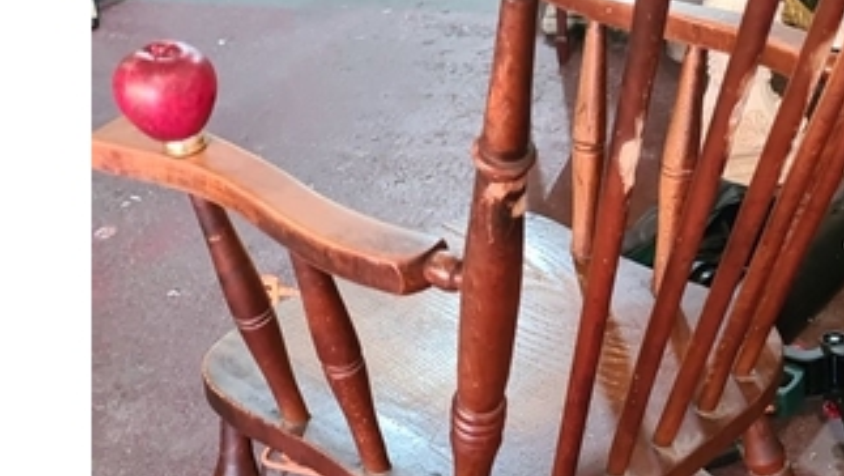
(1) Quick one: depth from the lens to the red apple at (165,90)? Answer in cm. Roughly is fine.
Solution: ~150 cm
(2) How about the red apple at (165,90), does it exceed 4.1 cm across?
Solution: yes
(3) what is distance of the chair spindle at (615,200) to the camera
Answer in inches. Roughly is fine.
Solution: ~57 in
